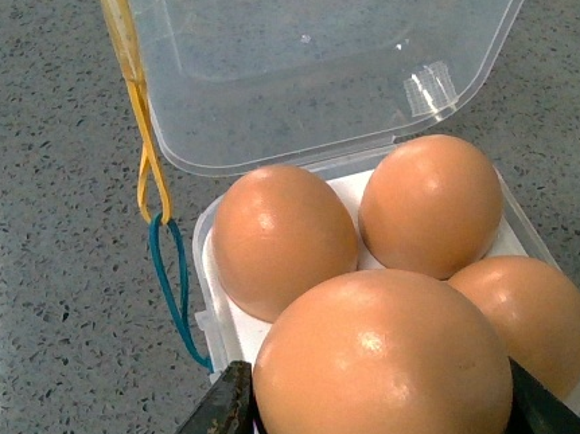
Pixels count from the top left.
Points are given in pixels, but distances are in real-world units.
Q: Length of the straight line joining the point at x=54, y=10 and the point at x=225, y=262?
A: roughly 8.7 in
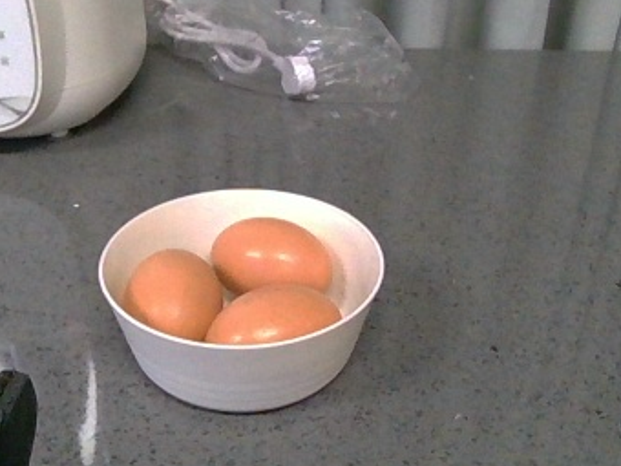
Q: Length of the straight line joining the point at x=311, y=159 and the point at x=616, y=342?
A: roughly 9.3 in
